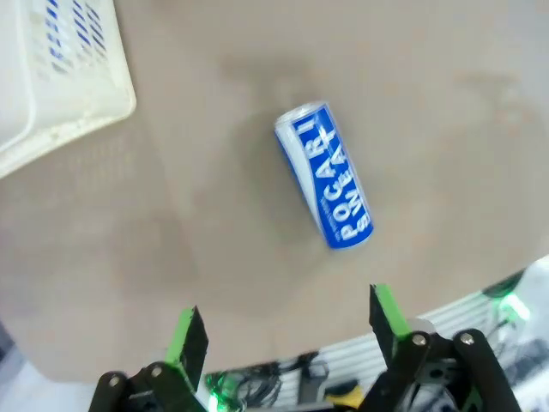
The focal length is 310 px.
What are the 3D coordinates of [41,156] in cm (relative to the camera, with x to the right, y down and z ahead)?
(-26.8, -6.2, 27.9)

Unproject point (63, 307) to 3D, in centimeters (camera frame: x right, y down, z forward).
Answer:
(-29.4, 13.3, 34.4)

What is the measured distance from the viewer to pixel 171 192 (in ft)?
1.01

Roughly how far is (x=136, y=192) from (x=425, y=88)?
1.075 ft

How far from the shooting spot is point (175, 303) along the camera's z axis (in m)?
0.35

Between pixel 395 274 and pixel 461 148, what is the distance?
0.17m

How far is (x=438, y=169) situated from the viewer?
32.4 centimetres

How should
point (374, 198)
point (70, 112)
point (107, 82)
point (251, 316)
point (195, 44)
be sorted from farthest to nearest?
1. point (251, 316)
2. point (374, 198)
3. point (195, 44)
4. point (107, 82)
5. point (70, 112)

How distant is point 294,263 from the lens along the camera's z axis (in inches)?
13.64

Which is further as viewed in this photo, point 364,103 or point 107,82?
point 364,103

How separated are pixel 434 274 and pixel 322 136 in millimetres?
254

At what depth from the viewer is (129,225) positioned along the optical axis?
0.32 meters

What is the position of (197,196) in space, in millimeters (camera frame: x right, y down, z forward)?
(-81, -15, 312)

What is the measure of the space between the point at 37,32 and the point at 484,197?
46.4cm

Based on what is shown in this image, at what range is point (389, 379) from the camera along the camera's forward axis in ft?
0.26

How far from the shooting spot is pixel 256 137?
0.30m

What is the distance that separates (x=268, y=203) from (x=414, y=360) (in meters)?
0.25

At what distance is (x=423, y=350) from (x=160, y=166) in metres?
0.28

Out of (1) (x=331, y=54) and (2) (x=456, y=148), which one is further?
(2) (x=456, y=148)

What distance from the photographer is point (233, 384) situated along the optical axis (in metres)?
0.55

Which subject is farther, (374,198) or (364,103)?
(374,198)

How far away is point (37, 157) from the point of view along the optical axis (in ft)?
0.91

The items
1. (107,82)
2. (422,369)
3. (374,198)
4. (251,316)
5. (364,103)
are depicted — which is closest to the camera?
(422,369)
